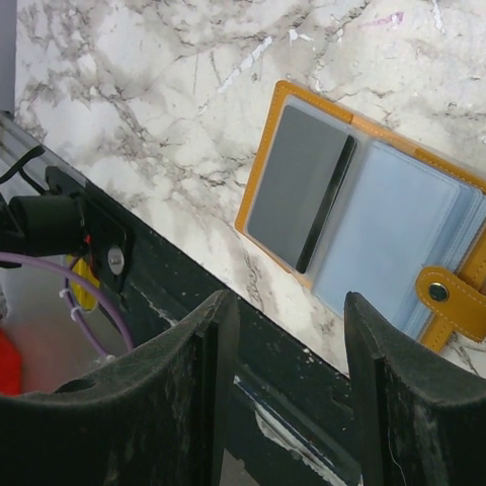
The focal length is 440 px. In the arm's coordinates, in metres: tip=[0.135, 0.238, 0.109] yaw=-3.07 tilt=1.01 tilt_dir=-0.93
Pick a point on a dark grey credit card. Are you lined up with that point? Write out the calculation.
Dark grey credit card: at (313, 149)
Spot straight below the gripper: (405, 274)
Offset right in the picture: about -0.060 m
Offset up in the picture: about 0.064 m
Picture right, in the arm's axes = (cos(yaw), sin(yaw)) = (cos(-3.07), sin(-3.07)) = (-0.997, -0.072)
Picture up, in the arm's axes = (-sin(yaw), cos(yaw)) = (0.072, -0.997)
Move = offset right * picture right + offset up * picture up = -0.060 * (-0.997, -0.072) + 0.064 * (0.072, -0.997) = (0.064, -0.059) m
New position = tip + move = (0.135, 0.238) + (0.064, -0.059) = (0.199, 0.179) m
Distance to move = sqrt(0.064^2 + (-0.059)^2) = 0.087 m
Lined up (within 0.02 m)? 0.087 >= 0.02, so no
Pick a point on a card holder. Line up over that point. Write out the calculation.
Card holder: at (373, 218)
Spot straight below the gripper: (405, 274)
Offset right in the picture: about -0.019 m
Offset up in the picture: about 0.026 m
Picture right, in the arm's axes = (cos(yaw), sin(yaw)) = (cos(-3.07), sin(-3.07)) = (-0.997, -0.072)
Picture up, in the arm's axes = (-sin(yaw), cos(yaw)) = (0.072, -0.997)
Move = offset right * picture right + offset up * picture up = -0.019 * (-0.997, -0.072) + 0.026 * (0.072, -0.997) = (0.021, -0.025) m
New position = tip + move = (0.135, 0.238) + (0.021, -0.025) = (0.156, 0.213) m
Distance to move = sqrt(0.021^2 + (-0.025)^2) = 0.033 m
Lined up before the move (within 0.02 m)? 0.033 >= 0.02, so no
